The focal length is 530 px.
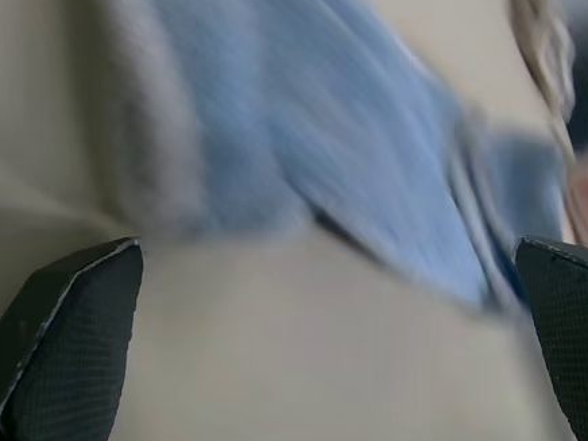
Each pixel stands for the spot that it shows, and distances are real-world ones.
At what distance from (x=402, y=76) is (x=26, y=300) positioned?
7.81 inches

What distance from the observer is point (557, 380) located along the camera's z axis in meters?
0.09

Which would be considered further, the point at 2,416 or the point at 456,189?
the point at 456,189

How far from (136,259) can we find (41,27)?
0.154 ft

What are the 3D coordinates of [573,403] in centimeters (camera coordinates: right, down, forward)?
(4.3, 2.8, 8.3)

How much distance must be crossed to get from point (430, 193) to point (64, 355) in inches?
7.51

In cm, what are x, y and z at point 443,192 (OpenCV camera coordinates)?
(6.8, -1.3, 24.6)

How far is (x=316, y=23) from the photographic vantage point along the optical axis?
18.2 cm

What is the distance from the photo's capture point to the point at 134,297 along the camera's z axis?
9.4cm

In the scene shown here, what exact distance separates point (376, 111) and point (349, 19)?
0.04 metres

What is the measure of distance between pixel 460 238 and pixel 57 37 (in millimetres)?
198

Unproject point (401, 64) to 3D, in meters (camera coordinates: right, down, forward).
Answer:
(0.047, -0.069, 0.234)

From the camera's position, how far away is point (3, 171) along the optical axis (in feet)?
0.28

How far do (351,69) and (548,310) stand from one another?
0.420 ft

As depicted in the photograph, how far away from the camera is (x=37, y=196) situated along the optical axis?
0.09m

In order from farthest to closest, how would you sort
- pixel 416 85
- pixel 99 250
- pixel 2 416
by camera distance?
pixel 416 85, pixel 99 250, pixel 2 416

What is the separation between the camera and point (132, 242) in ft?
0.31

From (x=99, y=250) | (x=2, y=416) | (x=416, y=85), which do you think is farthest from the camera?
(x=416, y=85)

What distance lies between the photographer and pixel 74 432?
69 millimetres

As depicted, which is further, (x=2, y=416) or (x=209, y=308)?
(x=209, y=308)

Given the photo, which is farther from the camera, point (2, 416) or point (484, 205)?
point (484, 205)

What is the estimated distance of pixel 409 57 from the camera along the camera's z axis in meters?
0.25

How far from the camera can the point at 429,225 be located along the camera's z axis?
0.731ft
